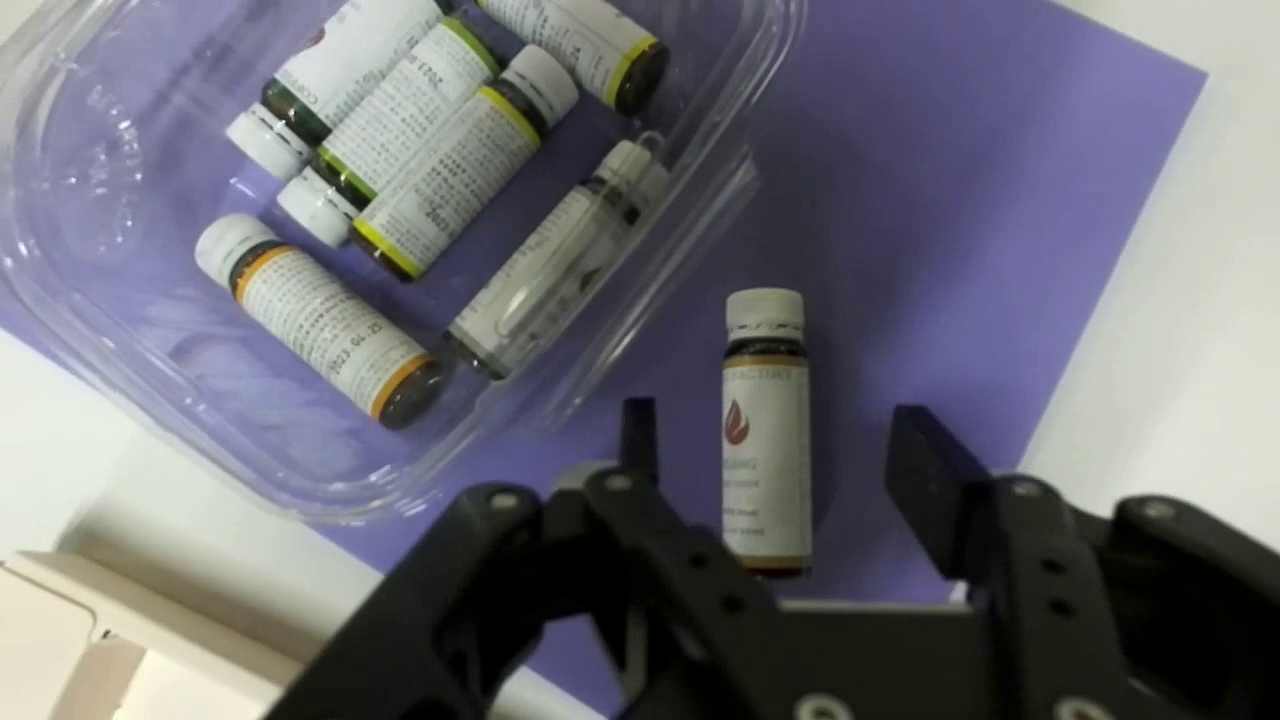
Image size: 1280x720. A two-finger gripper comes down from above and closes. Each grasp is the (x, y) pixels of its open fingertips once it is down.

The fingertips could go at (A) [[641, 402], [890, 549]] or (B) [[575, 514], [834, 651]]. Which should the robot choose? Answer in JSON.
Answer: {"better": "A", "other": "misses"}

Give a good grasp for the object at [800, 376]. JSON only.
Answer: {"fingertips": [[681, 432], [839, 433]]}

